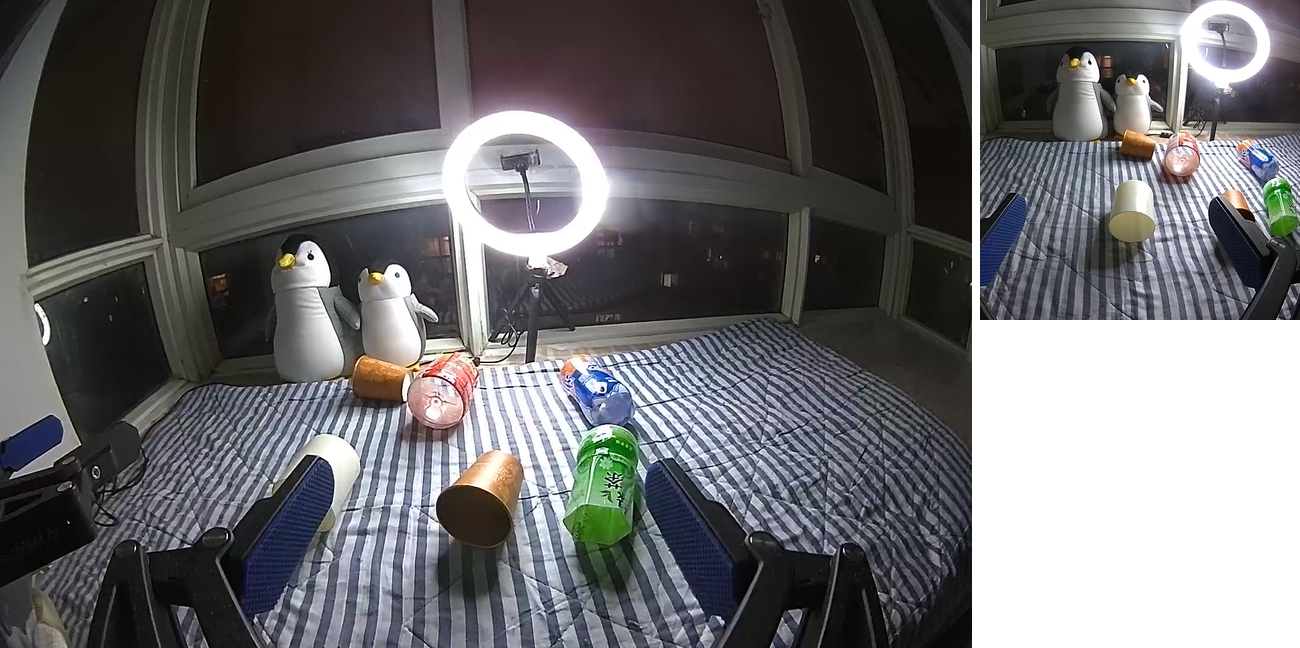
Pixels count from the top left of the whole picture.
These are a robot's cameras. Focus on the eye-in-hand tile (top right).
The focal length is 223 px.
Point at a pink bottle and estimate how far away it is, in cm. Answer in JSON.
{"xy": [1181, 159], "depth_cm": 50.1}
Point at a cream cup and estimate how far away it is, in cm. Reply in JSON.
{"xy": [1133, 217], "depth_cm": 31.9}
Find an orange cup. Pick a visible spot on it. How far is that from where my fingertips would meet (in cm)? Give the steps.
Where the fingertips would meet: pixel (1117, 186), depth ≈ 13.1 cm
Orange cup: pixel (1136, 145), depth ≈ 56.8 cm
Ahead = object depth - fingertip depth = 56.8 - 13.1 = 43.7 cm
Right of the fingertips ≈ 4.8 cm
Down from the fingertips ≈ 0.7 cm
Total distance = √(ahead² + right² + down²) = √(43.7² + 4.8² + 0.7²) = 44.0 cm
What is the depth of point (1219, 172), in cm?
52.1
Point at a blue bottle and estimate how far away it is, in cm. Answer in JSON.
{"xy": [1259, 159], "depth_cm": 47.4}
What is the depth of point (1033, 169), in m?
0.530
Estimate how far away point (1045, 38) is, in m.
0.655
